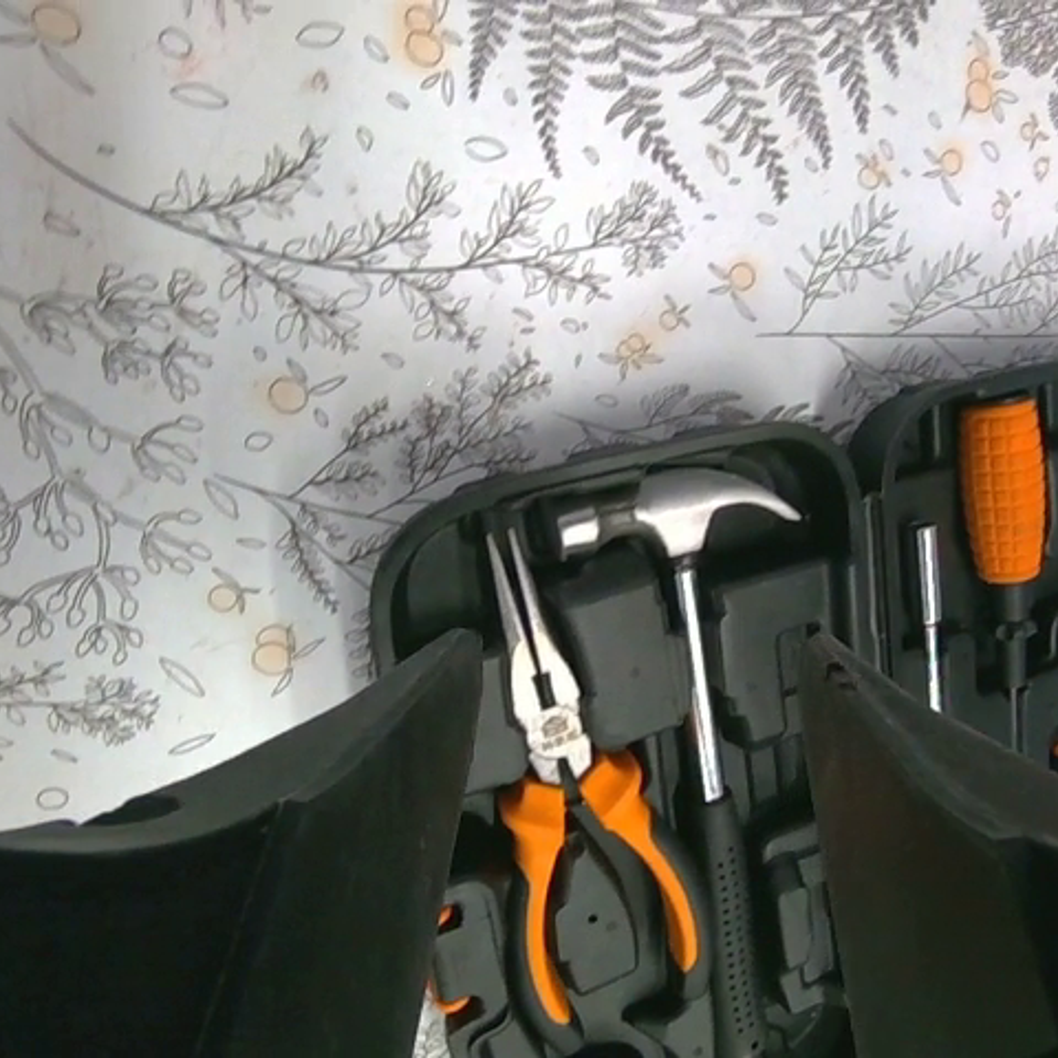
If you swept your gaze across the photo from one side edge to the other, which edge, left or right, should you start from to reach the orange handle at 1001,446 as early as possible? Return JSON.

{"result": "right"}

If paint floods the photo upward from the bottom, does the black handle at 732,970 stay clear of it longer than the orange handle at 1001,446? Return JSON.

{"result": "no"}

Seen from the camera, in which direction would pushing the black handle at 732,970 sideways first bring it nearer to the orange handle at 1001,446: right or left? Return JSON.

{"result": "right"}

